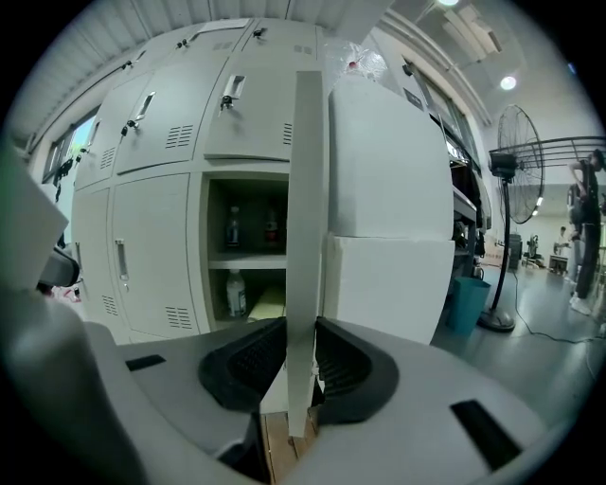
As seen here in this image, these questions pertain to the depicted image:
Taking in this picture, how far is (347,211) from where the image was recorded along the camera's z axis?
12.40 inches

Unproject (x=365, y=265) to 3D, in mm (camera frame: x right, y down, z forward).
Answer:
(138, 43, 300)

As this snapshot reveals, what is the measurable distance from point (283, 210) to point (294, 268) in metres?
0.61

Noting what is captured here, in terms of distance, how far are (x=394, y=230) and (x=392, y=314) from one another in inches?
9.18

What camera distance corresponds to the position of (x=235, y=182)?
36.0cm

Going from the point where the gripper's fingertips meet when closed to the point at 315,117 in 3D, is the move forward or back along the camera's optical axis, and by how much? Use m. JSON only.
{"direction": "back", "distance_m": 0.019}

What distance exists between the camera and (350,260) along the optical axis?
0.960 ft

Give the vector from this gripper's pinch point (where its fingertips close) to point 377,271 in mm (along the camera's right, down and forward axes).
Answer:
(179, 6, 203)

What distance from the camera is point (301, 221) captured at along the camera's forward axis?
0.09 m

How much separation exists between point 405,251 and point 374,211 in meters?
0.14

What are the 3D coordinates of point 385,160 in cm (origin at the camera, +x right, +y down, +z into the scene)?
(21.1, -21.9, 30.6)

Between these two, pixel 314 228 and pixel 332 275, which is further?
pixel 332 275

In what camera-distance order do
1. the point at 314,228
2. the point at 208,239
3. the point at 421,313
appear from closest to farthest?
the point at 314,228 → the point at 208,239 → the point at 421,313

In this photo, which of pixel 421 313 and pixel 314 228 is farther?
pixel 421 313

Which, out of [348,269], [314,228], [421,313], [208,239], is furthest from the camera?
[421,313]

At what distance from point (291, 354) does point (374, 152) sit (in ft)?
1.38

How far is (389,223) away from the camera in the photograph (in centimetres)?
32.2

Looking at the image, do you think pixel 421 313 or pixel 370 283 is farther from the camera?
pixel 421 313

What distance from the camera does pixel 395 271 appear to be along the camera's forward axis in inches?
12.72

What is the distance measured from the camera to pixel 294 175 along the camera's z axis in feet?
0.29

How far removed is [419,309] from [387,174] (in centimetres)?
42.9

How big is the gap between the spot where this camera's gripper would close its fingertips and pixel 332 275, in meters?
0.23

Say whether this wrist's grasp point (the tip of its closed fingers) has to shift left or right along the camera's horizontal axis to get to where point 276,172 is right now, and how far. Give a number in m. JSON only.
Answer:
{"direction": "left", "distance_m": 0.053}

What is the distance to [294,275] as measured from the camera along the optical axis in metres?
0.09

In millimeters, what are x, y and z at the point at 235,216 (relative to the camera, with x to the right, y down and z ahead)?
(-274, -120, 540)

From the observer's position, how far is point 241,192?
53.0cm

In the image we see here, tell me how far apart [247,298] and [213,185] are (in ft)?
1.53
